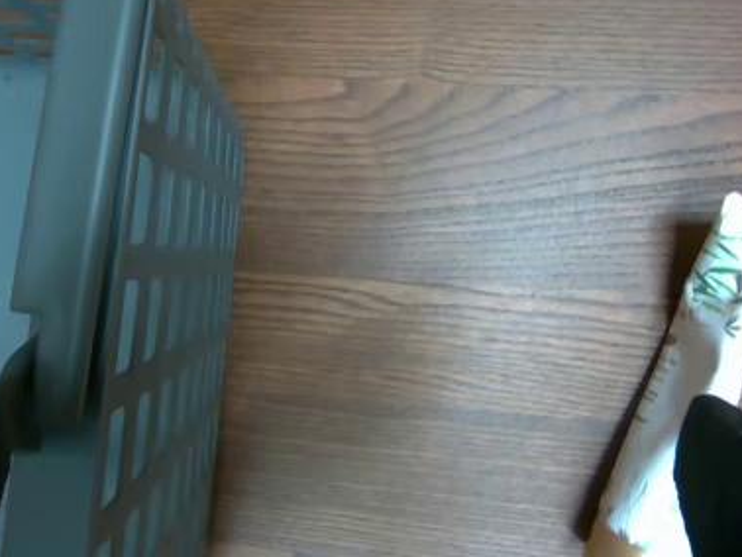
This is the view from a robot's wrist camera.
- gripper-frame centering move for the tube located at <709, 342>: right by 19.7 cm; down by 13.6 cm
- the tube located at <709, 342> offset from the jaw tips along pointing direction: 19.5 cm
